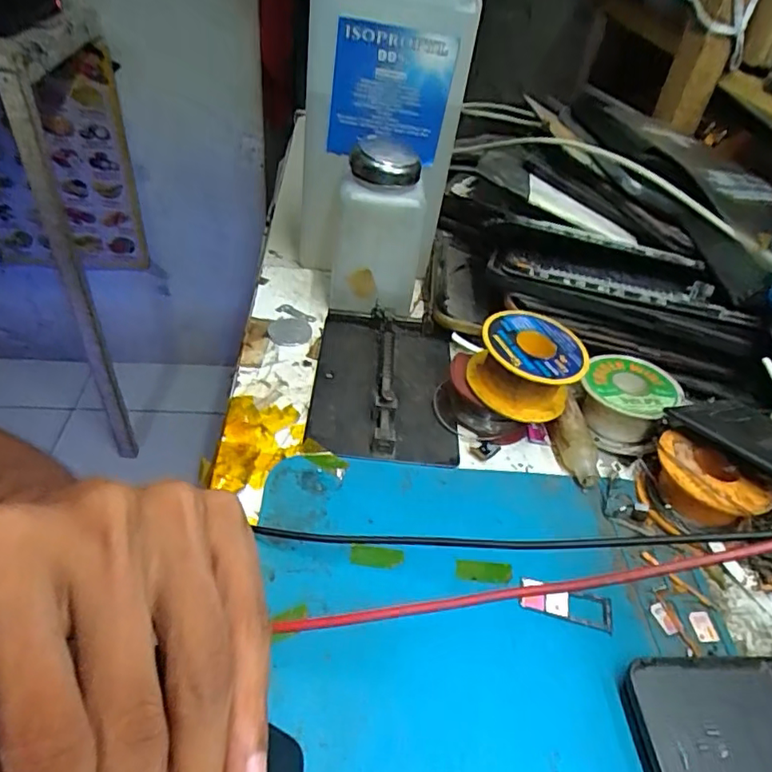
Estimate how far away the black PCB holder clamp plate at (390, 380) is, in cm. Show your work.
Edge pixels: (381, 316), (381, 459)
Actual span: about 8.1 cm
Span in pixels = 459 - 316 = 143 px
Focal length: about 570 px
Distance from the camera = focal length * actual span / span in pixels = 570 * 8.1 / 143 = 32.3 cm
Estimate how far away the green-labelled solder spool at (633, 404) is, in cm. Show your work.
Edge pixels: (581, 403), (684, 403)
Actual span: about 5.7 cm
Span in pixels = 684 - 581 = 103 px
Distance from the camera = focal length * actual span / span in pixels = 570 * 5.7 / 103 = 31.5 cm
